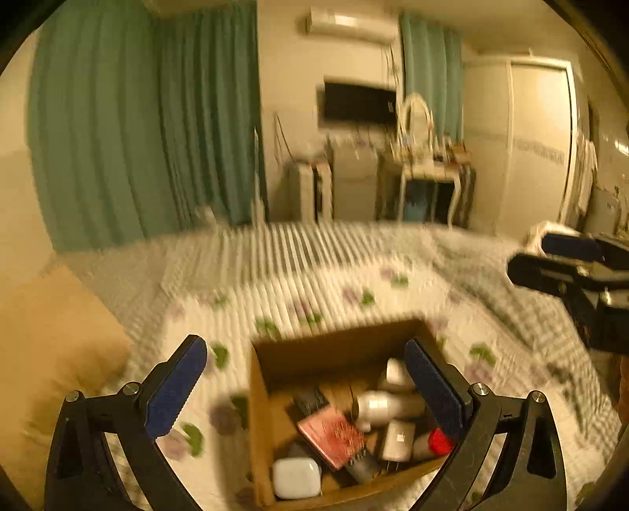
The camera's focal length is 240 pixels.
Which object, point (x=414, y=412) or point (x=113, y=263), has more distance to the camera?
Answer: point (x=113, y=263)
Report the depth value at point (x=289, y=70). Report lengths in centimeters.
Answer: ~163.3cm
I want to know how far point (x=337, y=413) is from the camera. Report lengths in centimeters.
Answer: ~26.1cm
Length of the straight line joining point (x=280, y=199) and point (x=337, y=413)? Report lengths in centimeters.
Answer: ~217.7cm
If you stretched a string from point (x=475, y=125) straight to point (x=317, y=467), how long would it be? Report lengths in centimeters.
Answer: ~304.2cm
For my depth test, please say which of point (x=280, y=199) and point (x=317, y=467) is the farther object.
Answer: point (x=280, y=199)
Is point (x=475, y=125) nearer than 400cm to the camera or not?
Answer: yep
